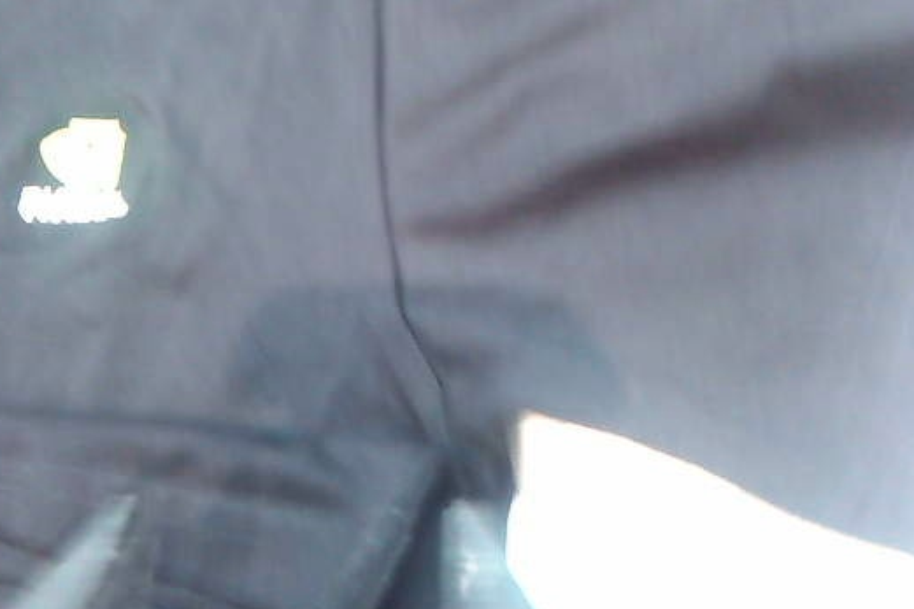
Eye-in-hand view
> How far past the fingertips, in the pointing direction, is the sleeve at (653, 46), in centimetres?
Approximately 13 cm.
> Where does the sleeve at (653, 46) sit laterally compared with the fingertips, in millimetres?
Right: 75 mm.
